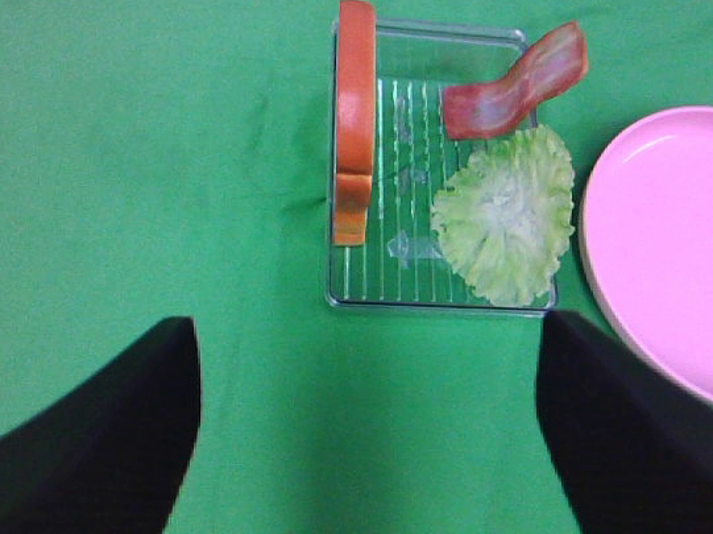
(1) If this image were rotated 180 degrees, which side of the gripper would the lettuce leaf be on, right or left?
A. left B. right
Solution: A
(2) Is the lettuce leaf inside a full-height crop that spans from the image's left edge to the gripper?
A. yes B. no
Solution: B
